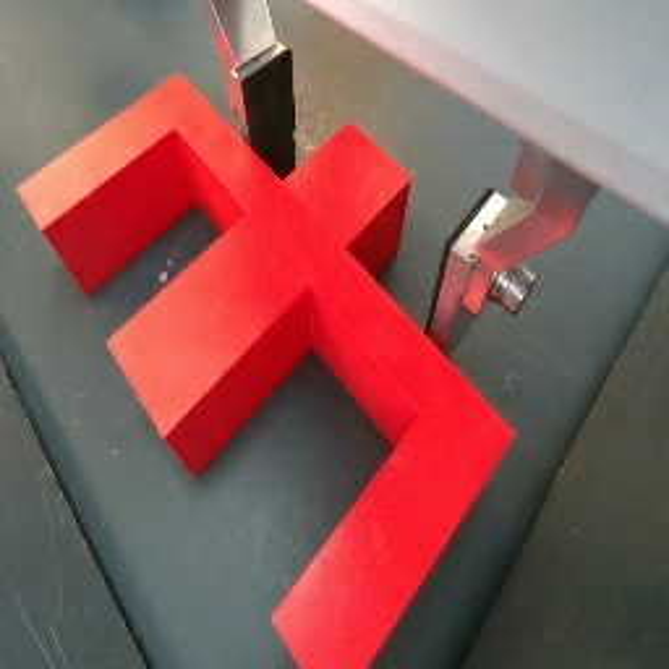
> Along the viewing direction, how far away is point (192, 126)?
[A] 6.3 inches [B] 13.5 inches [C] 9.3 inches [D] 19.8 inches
A
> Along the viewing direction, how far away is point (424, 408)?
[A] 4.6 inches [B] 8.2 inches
A
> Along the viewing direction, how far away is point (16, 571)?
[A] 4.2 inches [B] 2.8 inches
A
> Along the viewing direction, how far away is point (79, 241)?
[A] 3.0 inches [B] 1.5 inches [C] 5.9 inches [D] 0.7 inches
C
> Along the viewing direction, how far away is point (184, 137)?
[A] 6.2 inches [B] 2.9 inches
A
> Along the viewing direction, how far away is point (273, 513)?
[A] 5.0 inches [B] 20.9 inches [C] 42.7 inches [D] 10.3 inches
A
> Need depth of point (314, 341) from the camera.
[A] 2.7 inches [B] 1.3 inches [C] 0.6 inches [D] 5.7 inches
D
